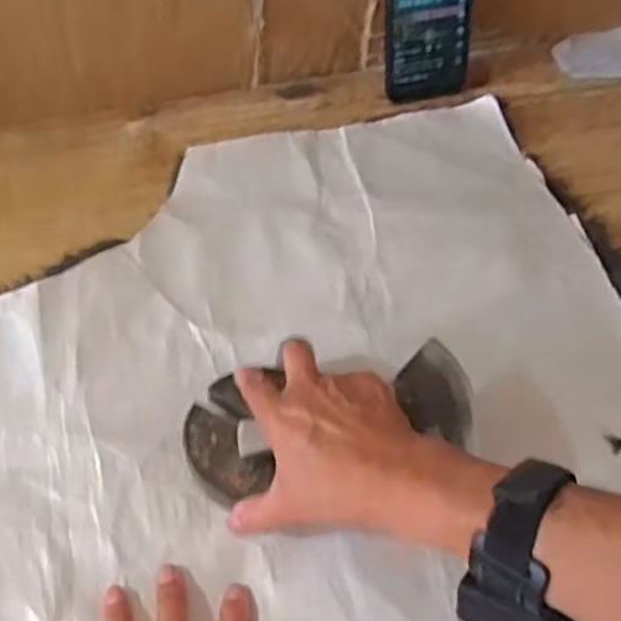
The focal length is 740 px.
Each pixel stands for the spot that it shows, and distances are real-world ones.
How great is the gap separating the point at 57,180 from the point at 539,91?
1.473 ft

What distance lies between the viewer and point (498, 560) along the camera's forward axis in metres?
0.323

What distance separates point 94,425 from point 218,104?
0.357m

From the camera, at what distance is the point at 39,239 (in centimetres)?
60.2

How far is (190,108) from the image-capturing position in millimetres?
701

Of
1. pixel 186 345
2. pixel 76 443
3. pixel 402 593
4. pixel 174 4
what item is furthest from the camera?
pixel 174 4

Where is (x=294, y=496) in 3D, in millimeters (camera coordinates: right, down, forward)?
(-9, 102, 400)

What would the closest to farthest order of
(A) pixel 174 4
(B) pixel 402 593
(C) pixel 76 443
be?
1. (B) pixel 402 593
2. (C) pixel 76 443
3. (A) pixel 174 4

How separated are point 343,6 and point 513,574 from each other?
1.791 feet

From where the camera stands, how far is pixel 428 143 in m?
0.649

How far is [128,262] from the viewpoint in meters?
0.554

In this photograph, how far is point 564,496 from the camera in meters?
0.322

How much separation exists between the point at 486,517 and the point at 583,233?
1.037ft

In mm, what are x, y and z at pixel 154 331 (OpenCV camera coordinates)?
(-111, 15, 521)

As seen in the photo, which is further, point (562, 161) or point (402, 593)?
point (562, 161)

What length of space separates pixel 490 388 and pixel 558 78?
37.7 centimetres

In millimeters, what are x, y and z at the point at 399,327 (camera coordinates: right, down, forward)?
(62, 13, 526)

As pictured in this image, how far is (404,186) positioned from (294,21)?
21.7 cm

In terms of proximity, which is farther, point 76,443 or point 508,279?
point 508,279

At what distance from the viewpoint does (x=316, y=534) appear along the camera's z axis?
0.435 m

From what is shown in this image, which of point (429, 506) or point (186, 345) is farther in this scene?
point (186, 345)

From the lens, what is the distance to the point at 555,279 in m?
0.545

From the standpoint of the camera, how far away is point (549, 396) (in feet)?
1.606
